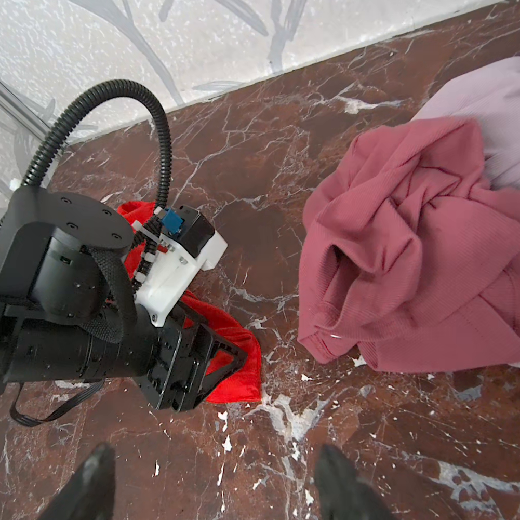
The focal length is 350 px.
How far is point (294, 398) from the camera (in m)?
0.319
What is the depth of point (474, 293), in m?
0.228
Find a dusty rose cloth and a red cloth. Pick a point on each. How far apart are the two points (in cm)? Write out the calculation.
Dusty rose cloth: at (418, 283), depth: about 24.3 cm
Red cloth: at (242, 387), depth: about 33.1 cm
Difference in the image plane: about 15.1 cm
Depth difference = 33.1 - 24.3 = 8.8 cm
Distance = sqrt(difference in the image plane^2 + depth difference^2) = sqrt(15.1^2 + 8.8^2) = 17.5 cm
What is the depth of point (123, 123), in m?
0.752
